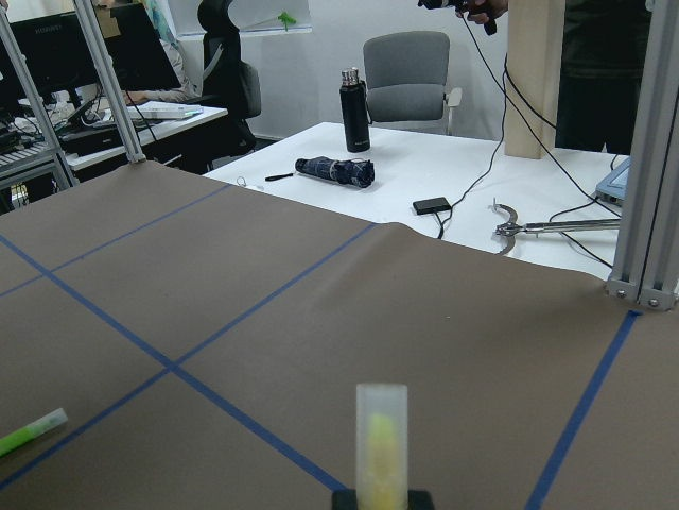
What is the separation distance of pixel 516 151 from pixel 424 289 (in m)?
0.772

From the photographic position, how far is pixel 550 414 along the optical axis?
0.447 metres

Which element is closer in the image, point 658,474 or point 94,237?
point 658,474

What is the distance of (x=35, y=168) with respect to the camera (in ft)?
5.254

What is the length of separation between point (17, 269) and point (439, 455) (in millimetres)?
813

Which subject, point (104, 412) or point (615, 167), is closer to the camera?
point (104, 412)

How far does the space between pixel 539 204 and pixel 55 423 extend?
35.84 inches

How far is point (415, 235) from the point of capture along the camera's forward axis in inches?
30.21

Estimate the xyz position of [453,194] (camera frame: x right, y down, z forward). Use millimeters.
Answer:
(258, -132, 1109)

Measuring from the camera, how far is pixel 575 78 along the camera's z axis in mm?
1302

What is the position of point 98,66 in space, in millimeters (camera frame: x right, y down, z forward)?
(-580, -448, 1173)

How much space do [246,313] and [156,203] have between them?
0.514 metres

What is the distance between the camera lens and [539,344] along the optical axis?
525 millimetres

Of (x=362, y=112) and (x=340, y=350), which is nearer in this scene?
(x=340, y=350)

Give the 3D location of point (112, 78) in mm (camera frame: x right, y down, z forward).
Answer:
(-556, -429, 1199)

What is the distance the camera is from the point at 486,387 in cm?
48.6

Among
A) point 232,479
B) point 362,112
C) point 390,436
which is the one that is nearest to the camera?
point 390,436

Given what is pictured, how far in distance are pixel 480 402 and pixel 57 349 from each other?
0.538m

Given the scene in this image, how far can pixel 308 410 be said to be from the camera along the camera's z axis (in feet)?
1.621

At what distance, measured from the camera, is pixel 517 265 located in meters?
0.659

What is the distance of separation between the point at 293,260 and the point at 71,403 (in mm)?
346

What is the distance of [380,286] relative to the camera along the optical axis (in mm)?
662

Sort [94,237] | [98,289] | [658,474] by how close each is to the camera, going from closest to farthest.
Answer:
[658,474], [98,289], [94,237]
